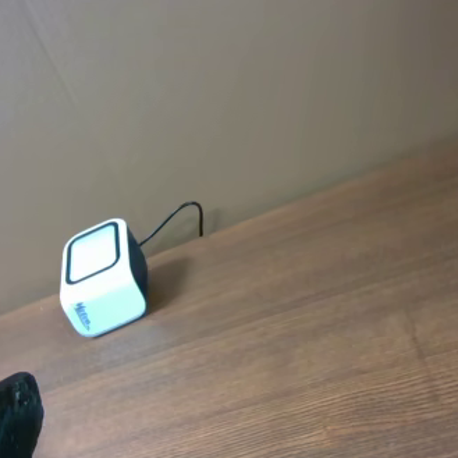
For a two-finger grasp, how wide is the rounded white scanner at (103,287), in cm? 10.0
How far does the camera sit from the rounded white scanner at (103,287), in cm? 50.1
